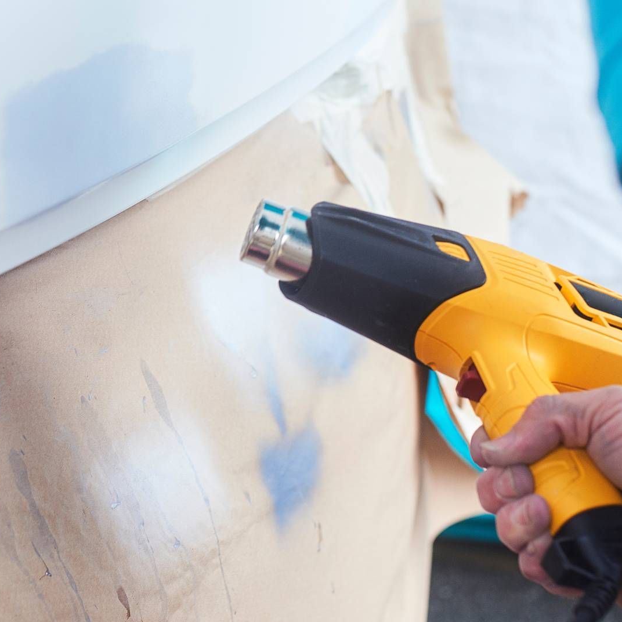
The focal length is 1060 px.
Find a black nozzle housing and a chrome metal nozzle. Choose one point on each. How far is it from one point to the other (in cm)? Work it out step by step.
Black nozzle housing: pixel (379, 273), depth: about 58.5 cm
Chrome metal nozzle: pixel (278, 242), depth: about 56.3 cm
Gap in the image plane: about 5.7 cm
Depth gap = 58.5 - 56.3 = 2.2 cm
Total distance = sqrt(gap in the image plane^2 + depth gap^2) = sqrt(5.7^2 + 2.2^2) = 6.1 cm
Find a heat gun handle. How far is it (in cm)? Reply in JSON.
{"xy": [563, 477], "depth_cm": 56.5}
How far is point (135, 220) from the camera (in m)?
0.622
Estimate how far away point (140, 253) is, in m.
0.622
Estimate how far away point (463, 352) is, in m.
0.623
